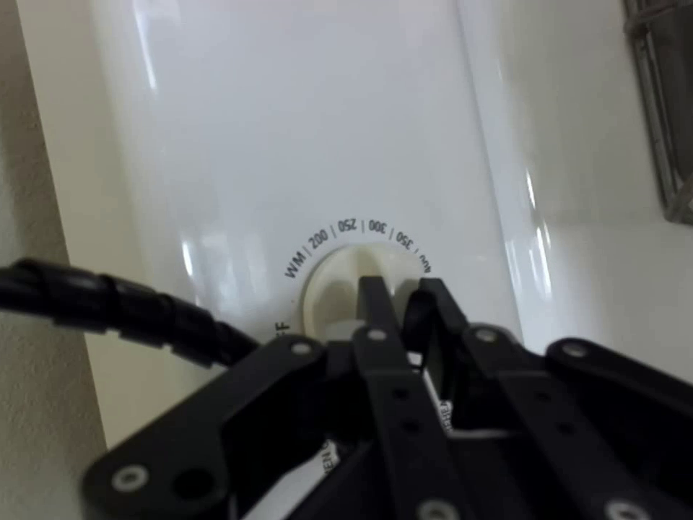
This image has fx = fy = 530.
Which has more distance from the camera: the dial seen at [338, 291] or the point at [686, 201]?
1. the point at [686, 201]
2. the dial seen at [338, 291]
1
